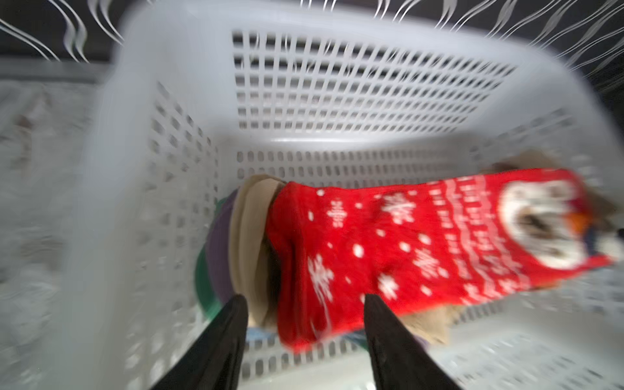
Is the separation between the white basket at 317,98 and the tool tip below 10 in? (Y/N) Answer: Y.
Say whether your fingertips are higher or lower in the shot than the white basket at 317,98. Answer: Lower.
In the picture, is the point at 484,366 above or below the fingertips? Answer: Below.
